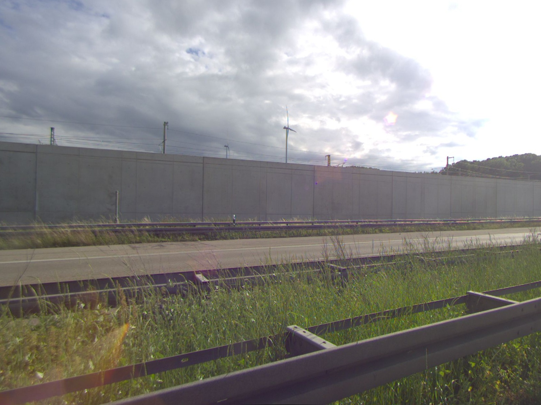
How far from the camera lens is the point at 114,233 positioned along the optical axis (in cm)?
1671

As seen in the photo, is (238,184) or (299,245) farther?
(238,184)

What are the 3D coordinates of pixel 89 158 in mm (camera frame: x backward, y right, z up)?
(-21492, -11404, 2653)

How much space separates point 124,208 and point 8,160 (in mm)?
6571

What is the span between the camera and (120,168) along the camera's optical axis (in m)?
22.3

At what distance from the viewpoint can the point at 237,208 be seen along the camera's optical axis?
2617cm

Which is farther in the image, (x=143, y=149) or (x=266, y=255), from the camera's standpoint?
(x=143, y=149)

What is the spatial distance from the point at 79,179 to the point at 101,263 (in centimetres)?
1439

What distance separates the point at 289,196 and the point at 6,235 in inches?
746

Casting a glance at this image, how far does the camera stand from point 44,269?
27.4ft

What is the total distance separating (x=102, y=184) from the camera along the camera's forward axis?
2178cm

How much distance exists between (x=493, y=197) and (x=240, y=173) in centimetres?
3696

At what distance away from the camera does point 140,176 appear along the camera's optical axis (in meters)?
22.9

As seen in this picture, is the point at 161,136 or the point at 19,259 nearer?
the point at 19,259

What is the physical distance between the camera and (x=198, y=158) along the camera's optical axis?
24704 millimetres

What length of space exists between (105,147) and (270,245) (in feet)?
46.6

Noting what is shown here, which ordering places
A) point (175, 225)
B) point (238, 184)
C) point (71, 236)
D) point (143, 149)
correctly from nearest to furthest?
1. point (71, 236)
2. point (175, 225)
3. point (143, 149)
4. point (238, 184)

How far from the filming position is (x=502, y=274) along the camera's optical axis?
5.16 m

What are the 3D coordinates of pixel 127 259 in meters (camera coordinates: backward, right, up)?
(-9.93, -4.17, -1.61)

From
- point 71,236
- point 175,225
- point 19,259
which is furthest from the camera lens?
point 175,225

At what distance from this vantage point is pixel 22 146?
19.9 m

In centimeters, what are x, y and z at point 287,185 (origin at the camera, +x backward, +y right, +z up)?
(-2830, 145, 139)

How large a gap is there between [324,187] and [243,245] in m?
17.6
